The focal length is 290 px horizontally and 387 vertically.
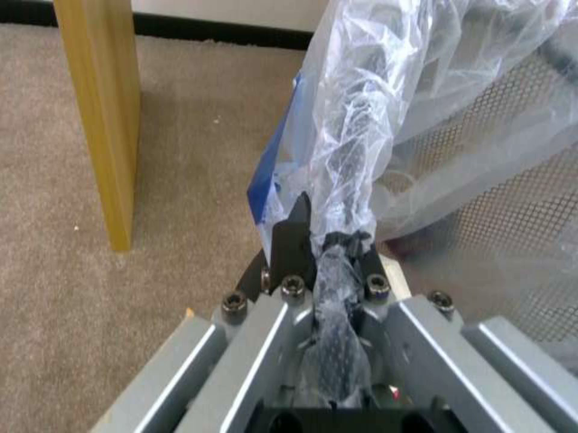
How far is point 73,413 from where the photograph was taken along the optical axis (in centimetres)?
32.6

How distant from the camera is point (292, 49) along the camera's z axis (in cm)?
102.5

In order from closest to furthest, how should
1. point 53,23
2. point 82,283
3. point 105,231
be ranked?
point 82,283, point 105,231, point 53,23

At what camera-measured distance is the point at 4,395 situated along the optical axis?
32.3 centimetres

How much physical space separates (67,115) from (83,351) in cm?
43.6

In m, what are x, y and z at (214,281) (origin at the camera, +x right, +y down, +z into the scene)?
(-0.118, 0.074, 0.455)

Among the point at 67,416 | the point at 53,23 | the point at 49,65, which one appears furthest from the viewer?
the point at 53,23

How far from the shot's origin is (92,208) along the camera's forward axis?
0.49m

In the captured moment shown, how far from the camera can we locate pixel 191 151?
0.62 metres

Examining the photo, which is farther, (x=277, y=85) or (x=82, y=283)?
(x=277, y=85)

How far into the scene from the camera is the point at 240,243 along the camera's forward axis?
506 millimetres

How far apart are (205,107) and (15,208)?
395 mm

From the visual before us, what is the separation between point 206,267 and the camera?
466 millimetres

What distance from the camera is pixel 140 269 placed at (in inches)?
17.47

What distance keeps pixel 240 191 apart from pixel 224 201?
0.126 ft

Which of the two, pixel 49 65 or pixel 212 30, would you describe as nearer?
pixel 49 65

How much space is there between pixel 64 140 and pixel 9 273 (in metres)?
0.24

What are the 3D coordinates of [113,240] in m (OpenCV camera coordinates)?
(-0.268, 0.025, 0.439)

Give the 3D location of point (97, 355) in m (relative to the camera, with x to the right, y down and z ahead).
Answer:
(-0.243, 0.130, 0.364)

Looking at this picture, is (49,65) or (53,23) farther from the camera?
(53,23)

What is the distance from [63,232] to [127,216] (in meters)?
0.11

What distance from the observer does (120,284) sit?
1.386ft

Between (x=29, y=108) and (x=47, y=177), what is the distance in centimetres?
18.9
